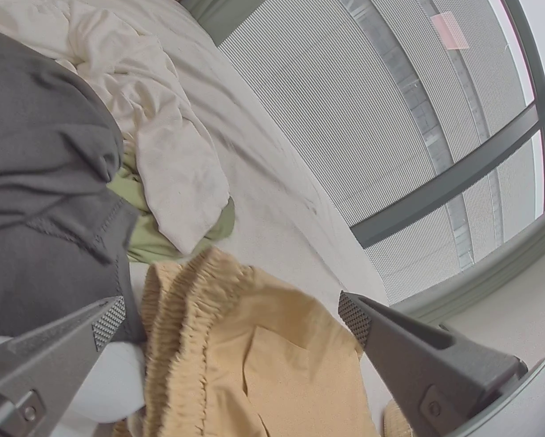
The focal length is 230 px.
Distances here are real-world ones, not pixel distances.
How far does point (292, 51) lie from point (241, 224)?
3.392 feet

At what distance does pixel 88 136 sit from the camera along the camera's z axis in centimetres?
9.8

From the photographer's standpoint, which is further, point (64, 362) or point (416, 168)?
point (416, 168)

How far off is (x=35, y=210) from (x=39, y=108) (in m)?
0.06

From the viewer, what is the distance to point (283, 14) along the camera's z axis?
2.803 ft

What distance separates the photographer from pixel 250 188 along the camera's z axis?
1.263 ft

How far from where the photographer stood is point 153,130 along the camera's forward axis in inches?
6.90

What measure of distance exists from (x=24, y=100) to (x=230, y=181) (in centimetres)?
27.8

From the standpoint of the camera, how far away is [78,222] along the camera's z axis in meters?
0.10

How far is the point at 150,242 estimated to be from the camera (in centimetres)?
16.3

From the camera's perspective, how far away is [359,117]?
111.1 centimetres

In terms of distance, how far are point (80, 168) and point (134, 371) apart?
114mm

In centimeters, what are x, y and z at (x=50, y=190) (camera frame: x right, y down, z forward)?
(-11.0, -1.0, 8.1)

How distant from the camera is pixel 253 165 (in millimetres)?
436

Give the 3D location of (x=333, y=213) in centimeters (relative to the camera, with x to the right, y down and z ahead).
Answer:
(27.6, -1.8, 104.9)

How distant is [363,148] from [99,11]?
129.5cm

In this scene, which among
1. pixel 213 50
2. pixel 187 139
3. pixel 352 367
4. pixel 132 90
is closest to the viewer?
pixel 132 90

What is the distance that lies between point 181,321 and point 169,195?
0.11m

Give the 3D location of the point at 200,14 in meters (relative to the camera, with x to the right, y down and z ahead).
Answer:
(-0.275, -0.880, 0.721)

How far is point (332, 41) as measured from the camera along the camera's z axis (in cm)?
89.5

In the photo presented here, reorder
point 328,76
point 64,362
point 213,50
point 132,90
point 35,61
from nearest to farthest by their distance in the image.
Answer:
point 64,362 < point 35,61 < point 132,90 < point 213,50 < point 328,76

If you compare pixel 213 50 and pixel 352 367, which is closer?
pixel 352 367

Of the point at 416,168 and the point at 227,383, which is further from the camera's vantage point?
the point at 416,168
